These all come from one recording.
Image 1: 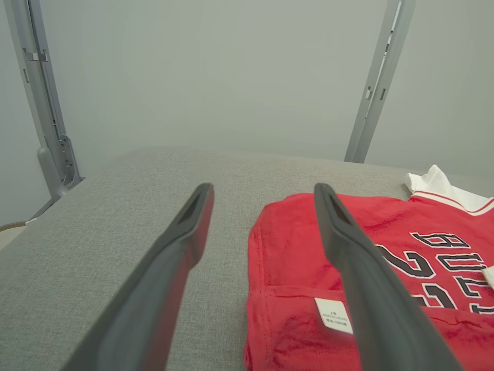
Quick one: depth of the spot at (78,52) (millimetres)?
728 mm
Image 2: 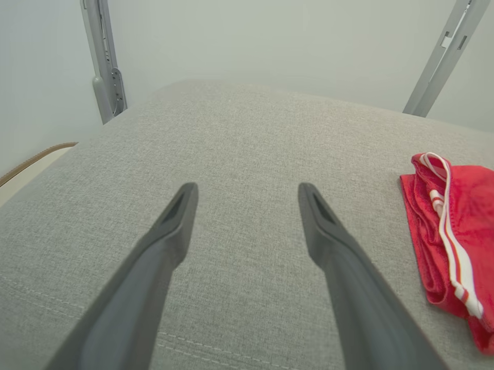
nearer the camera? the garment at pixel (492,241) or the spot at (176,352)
the spot at (176,352)
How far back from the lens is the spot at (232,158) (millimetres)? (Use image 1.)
498 mm
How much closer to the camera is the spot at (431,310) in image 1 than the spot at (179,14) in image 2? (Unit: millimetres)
481 mm
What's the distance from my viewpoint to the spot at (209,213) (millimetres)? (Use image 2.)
233 mm
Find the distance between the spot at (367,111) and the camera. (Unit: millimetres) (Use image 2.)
451 mm
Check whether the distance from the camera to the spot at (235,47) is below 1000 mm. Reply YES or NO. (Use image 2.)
YES
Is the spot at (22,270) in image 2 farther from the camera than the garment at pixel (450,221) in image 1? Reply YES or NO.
NO
